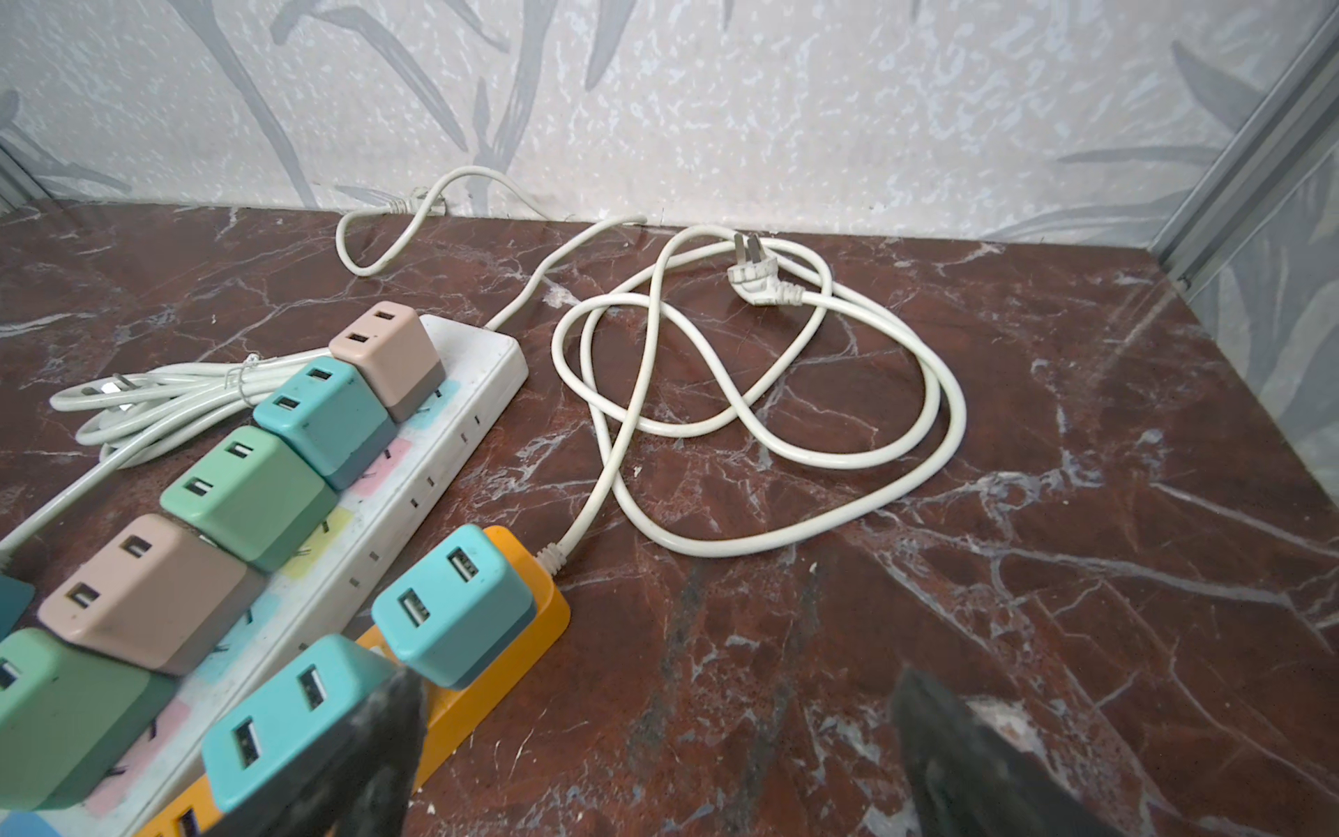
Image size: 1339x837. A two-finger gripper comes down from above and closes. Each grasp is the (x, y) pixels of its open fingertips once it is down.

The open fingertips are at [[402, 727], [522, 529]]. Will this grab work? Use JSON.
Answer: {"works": true}

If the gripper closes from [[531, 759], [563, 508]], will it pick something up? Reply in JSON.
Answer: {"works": false, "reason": "slips"}

